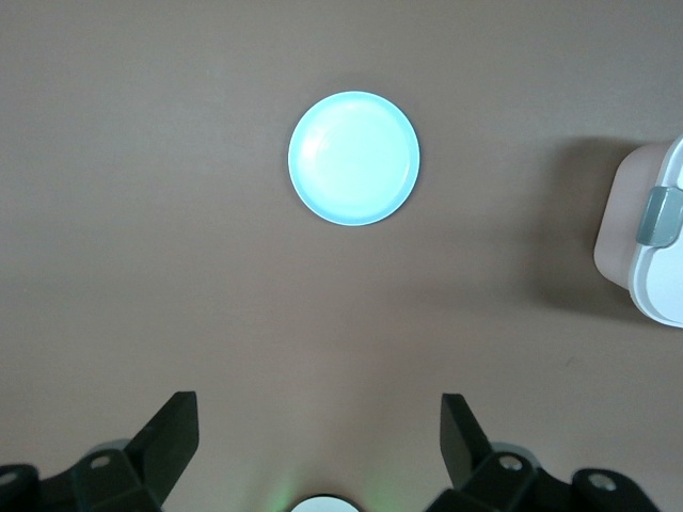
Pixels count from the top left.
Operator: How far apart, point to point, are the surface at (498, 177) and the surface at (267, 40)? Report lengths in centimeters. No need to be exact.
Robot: 38 centimeters
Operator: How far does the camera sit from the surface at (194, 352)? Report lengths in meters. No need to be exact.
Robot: 0.67 meters
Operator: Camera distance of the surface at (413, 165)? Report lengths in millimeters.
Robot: 584 millimeters
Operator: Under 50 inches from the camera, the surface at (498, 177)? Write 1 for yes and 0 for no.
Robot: 1
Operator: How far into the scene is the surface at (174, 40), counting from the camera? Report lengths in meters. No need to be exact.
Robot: 0.58 meters
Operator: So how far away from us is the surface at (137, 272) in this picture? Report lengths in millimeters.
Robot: 652 millimeters
